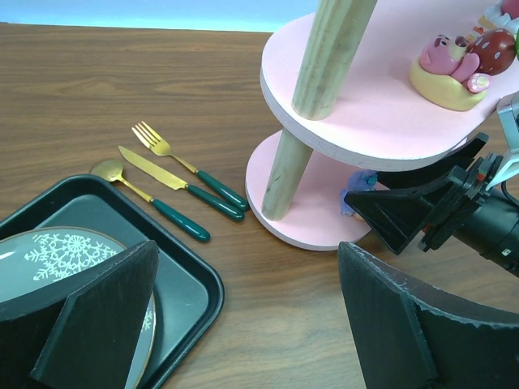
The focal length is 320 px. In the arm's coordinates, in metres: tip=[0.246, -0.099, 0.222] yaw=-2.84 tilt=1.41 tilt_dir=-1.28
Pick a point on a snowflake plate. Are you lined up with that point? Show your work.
Snowflake plate: pixel (49, 259)
Spot straight below the gripper: (233, 329)
Error right in the image ≈ -0.194 m
Error up in the image ≈ 0.060 m
Image right, in the arm's axes = (cos(yaw), sin(yaw)) = (cos(-2.84), sin(-2.84)) = (-0.955, -0.297)
Image up, in the arm's axes = (-sin(yaw), cos(yaw)) = (0.297, -0.955)
Move = error right × image right + error up × image up = -0.194 × (-0.955, -0.297) + 0.060 × (0.297, -0.955) = (0.203, 0.000) m
Goal = tip + move = (0.246, -0.099) + (0.203, 0.000) = (0.449, -0.099) m
Distance to move = √(0.203² + 0.000²) = 0.203 m
Lined up (within 0.02 m)? 0.203 ≥ 0.02, so no
